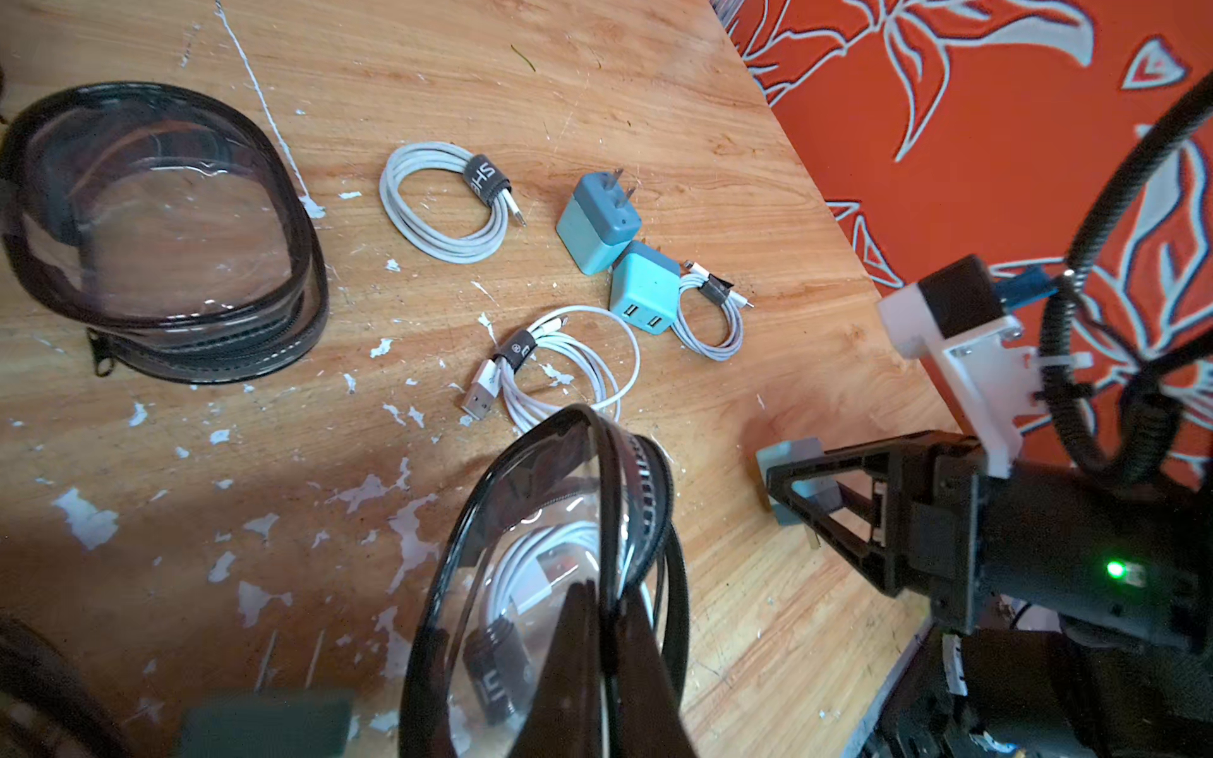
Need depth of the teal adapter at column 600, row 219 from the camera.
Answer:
The photo places the teal adapter at column 600, row 219 at a depth of 0.251 meters.
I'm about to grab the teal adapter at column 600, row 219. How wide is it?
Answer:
Width-wise, the teal adapter at column 600, row 219 comes in at 0.050 meters.
